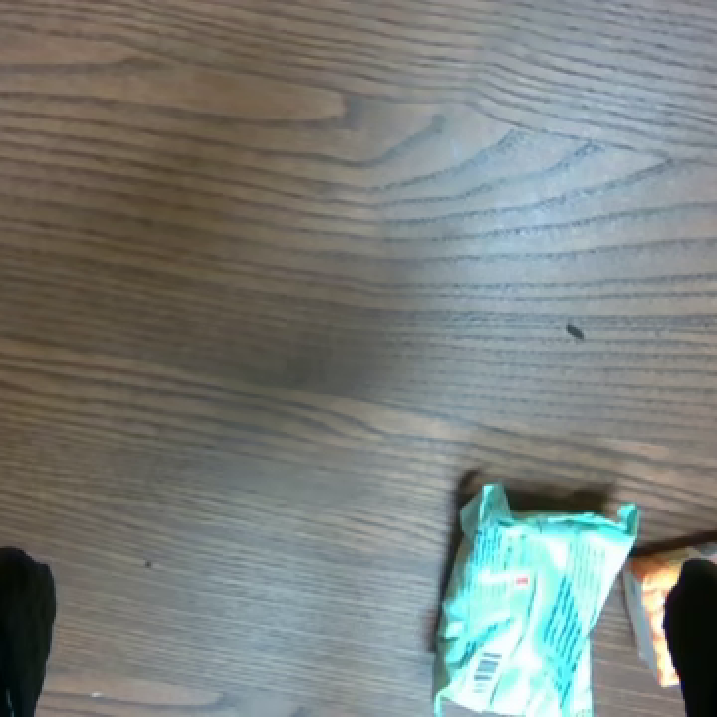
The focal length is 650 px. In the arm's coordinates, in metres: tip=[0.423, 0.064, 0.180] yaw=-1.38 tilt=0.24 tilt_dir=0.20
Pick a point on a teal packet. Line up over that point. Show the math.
Teal packet: pixel (538, 564)
Going straight down, the gripper lands at: (352, 348)
Error right in the picture ≈ 0.079 m
Error up in the picture ≈ -0.087 m
Picture right, in the arm's axes = (cos(yaw), sin(yaw)) = (cos(-1.38), sin(-1.38)) = (0.190, -0.982)
Picture up, in the arm's axes = (-sin(yaw), cos(yaw)) = (0.982, 0.190)
Move = error right * picture right + error up * picture up = 0.079 * (0.190, -0.982) + (-0.087) * (0.982, 0.190) = (-0.070, -0.094) m
Goal = tip + move = (0.423, 0.064) + (-0.070, -0.094) = (0.353, -0.030) m
Distance to move = sqrt((-0.070)^2 + (-0.094)^2) = 0.117 m
Lined up to begin with (within 0.02 m)? 0.117 >= 0.02, so no
